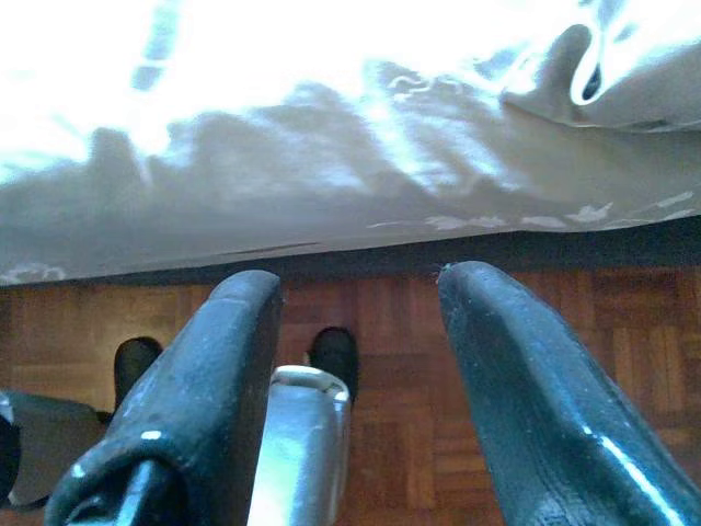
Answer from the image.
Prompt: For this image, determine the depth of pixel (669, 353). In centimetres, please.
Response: 70.8

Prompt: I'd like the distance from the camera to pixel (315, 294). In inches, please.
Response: 26.8

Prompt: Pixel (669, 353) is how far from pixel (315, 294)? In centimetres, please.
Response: 57.8

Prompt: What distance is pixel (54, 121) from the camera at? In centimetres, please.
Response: 22.1

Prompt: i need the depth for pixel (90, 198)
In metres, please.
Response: 0.260

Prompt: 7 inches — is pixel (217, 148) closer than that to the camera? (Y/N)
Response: N

